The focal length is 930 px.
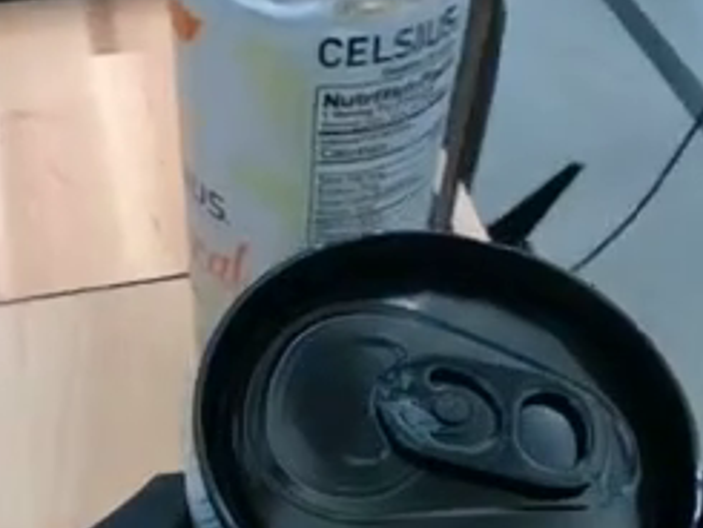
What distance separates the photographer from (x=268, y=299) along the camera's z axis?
0.11 meters

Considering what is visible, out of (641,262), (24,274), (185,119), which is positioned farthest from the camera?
(641,262)

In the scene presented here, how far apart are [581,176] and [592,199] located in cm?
6.2

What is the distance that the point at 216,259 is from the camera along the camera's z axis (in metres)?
0.21

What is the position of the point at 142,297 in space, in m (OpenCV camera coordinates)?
(-0.069, 0.011, 0.310)

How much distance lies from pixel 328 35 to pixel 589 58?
6.387ft

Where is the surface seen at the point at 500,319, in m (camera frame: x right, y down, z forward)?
(0.018, 0.007, 0.115)

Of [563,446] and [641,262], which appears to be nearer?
[563,446]

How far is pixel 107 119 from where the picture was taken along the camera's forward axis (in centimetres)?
44.0

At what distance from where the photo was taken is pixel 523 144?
1773 millimetres

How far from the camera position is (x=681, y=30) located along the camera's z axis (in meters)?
2.10

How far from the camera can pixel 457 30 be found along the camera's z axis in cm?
17.9

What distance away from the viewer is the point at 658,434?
0.10 m

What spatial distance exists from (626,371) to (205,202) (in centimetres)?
11.2

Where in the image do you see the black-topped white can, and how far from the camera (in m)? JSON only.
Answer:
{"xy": [431, 517], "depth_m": 0.094}

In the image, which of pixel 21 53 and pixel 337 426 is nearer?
pixel 337 426

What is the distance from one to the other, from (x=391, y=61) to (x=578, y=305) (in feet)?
0.23

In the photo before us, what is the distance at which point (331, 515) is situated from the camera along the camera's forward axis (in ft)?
0.31
